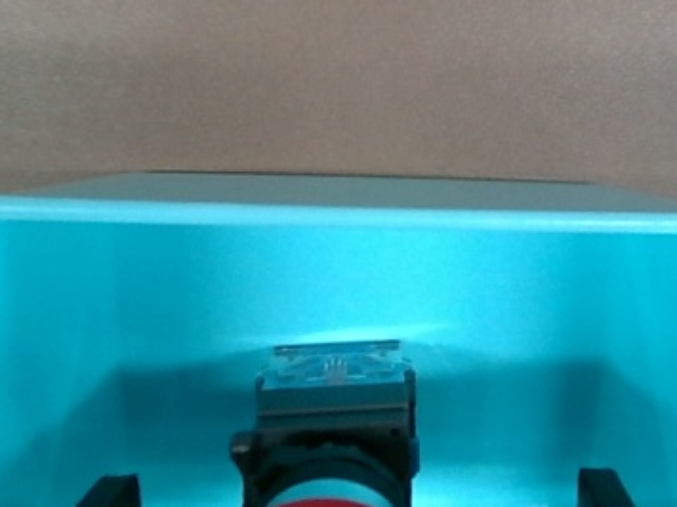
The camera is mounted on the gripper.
- So how far away from us is pixel (454, 113) in this picture in millimeters?
= 181
- What is the distance between pixel (454, 113) and pixel (430, 46), measured point to point in millimeters?
= 17
- From where this photo was taken, how far away is pixel (609, 77) in millimeters?
= 177
- Distance of pixel (166, 86) from the lens in millimeters?
= 181
- Pixel (430, 46) — depth in millimeters?
= 177
